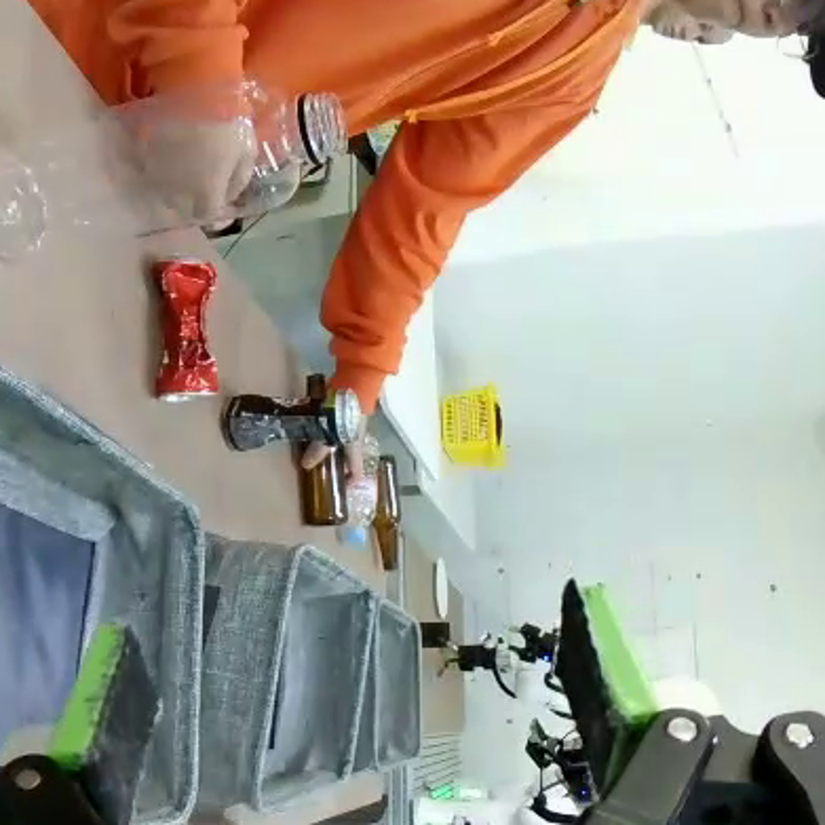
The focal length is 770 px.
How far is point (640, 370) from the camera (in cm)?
290.5
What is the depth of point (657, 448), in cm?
345.7
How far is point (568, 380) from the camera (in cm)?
304.4
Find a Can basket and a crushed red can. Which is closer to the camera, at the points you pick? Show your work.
Can basket: at (471, 416), depth ≈ 253.8 cm
Crushed red can: at (188, 374), depth ≈ 62.2 cm
Depths: 62.2 < 253.8
Answer: crushed red can
